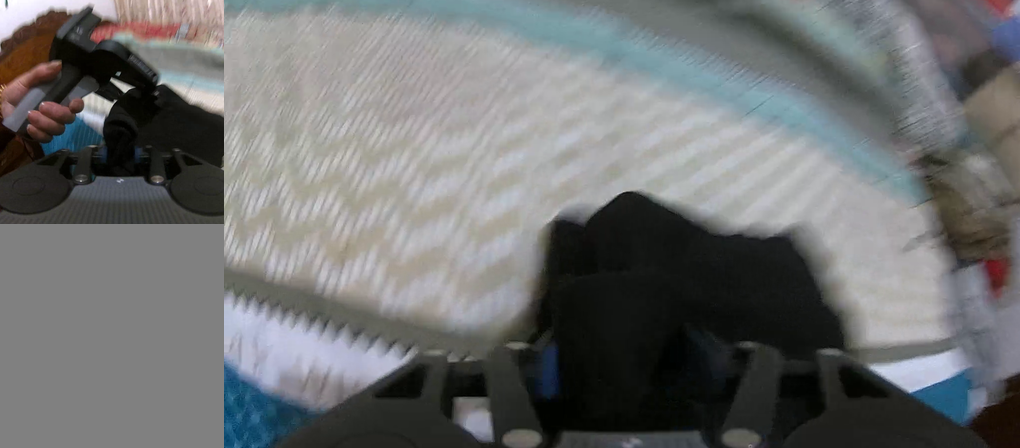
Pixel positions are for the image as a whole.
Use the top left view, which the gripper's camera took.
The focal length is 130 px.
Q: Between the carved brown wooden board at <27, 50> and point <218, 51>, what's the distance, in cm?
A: 135.7 cm
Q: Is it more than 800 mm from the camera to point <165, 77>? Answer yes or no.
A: no
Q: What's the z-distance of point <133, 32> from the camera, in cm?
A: 91.4 cm
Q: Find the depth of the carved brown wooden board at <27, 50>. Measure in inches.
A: 33.7 in
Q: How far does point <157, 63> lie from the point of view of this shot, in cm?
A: 63.5 cm
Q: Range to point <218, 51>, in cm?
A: 42.0 cm
